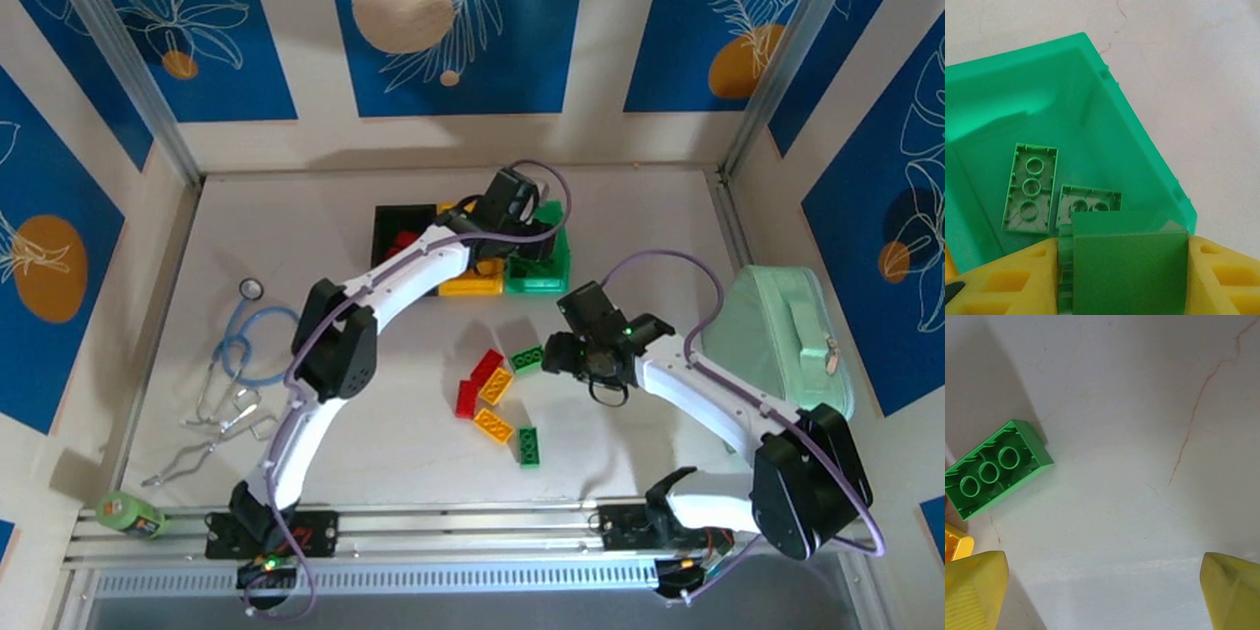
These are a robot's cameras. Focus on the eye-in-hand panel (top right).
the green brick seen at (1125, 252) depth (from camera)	8.1 cm
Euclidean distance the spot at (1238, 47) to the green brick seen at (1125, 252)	33.3 cm
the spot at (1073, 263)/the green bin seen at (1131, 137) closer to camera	the spot at (1073, 263)
